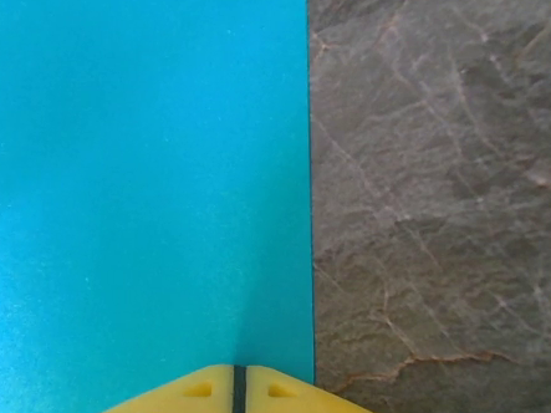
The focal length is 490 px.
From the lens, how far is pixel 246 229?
84 mm

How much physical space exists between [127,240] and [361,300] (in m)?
0.045

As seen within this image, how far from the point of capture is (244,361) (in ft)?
0.296

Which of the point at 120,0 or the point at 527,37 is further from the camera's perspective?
the point at 120,0

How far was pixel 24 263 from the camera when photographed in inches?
4.13

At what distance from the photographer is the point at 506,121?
0.216ft

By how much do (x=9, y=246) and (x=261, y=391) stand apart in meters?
0.067

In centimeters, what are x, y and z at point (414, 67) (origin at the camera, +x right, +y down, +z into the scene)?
(2.0, -2.0, 7.0)

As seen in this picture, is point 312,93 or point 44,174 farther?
point 44,174

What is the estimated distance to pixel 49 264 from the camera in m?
0.102

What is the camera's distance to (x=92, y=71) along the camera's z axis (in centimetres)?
8.8

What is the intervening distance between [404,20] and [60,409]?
11.1 centimetres

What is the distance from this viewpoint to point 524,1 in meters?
0.062

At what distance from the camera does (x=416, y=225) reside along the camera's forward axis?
2.91 inches

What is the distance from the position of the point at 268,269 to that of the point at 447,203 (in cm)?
3.1

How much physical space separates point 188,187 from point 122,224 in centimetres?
1.7

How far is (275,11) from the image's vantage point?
75 mm

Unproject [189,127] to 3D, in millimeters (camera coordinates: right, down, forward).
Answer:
(-15, -14, 83)

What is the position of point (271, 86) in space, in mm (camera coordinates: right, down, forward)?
(-1, -19, 78)

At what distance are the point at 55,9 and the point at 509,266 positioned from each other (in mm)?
89
